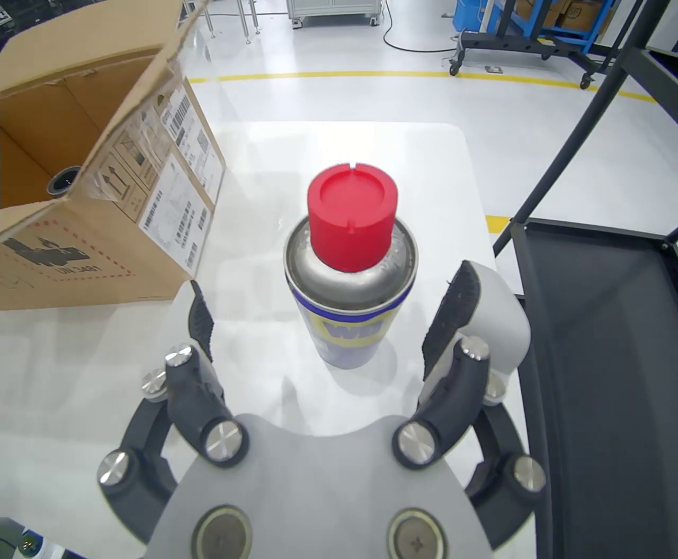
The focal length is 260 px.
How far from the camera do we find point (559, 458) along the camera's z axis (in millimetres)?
324

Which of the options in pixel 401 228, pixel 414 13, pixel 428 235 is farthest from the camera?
pixel 414 13

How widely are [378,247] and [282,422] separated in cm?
20.4

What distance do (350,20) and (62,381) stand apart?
11.680ft

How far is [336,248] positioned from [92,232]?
7.75 inches

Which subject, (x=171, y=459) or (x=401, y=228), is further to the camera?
(x=171, y=459)

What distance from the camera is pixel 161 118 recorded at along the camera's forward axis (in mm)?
246

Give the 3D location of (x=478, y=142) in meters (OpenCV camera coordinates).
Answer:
(0.814, -0.673, 1.340)

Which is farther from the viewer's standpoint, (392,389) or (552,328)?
(552,328)

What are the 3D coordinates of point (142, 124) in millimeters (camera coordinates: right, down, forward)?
(-169, -126, 217)

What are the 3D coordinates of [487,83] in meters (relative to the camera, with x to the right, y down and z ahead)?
(1.097, -1.266, 1.661)

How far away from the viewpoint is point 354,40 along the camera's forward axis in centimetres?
220.5

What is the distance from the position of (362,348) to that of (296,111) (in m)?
1.824

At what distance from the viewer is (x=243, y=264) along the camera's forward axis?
0.309 m

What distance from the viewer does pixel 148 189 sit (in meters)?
0.227

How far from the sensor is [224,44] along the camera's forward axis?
2402 millimetres

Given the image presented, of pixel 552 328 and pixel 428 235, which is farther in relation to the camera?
pixel 552 328

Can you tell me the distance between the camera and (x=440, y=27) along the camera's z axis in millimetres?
2290

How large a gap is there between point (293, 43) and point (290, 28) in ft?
1.568

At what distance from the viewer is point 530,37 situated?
66.55 inches

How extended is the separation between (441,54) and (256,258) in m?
2.565

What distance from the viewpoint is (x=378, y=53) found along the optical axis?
202.1 cm

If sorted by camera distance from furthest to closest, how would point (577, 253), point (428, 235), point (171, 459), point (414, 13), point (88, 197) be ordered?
point (414, 13) > point (577, 253) > point (428, 235) > point (171, 459) > point (88, 197)
